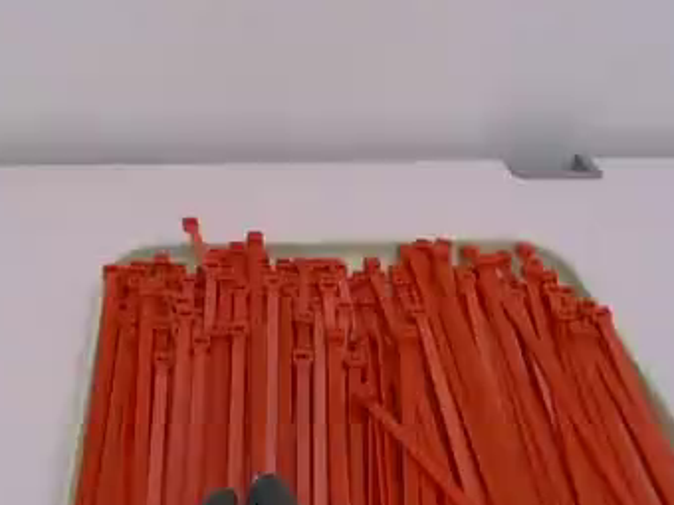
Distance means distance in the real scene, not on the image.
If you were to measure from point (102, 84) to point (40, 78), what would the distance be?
4.4 centimetres

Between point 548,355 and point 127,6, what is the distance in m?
0.350

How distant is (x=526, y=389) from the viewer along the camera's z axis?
0.371 metres

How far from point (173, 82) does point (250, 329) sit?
243 mm

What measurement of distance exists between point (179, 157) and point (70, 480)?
0.318 metres

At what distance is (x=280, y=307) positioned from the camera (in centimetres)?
40.1

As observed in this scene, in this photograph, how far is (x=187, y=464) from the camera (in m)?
0.316

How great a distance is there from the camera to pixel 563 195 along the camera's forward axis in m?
0.553

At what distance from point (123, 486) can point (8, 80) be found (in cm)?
34.3

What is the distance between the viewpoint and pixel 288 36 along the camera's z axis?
54.4 centimetres

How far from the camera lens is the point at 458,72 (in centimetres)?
57.9

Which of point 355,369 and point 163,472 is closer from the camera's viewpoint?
point 163,472

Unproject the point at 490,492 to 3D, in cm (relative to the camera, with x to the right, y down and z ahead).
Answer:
(6.0, 9.6, 31.9)

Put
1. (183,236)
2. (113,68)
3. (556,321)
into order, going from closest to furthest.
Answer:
(556,321) < (183,236) < (113,68)

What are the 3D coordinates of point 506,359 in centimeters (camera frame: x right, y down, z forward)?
(8.1, 5.2, 38.8)

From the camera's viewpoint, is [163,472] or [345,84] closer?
[163,472]

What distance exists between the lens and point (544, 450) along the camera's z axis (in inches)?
13.45

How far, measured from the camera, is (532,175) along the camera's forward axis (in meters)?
0.615

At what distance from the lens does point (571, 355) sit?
0.395 metres

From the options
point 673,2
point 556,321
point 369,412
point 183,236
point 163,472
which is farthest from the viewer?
point 673,2

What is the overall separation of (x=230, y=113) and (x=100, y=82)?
98mm

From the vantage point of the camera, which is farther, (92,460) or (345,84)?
(345,84)

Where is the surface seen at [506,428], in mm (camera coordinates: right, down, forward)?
(72, 77, 347)
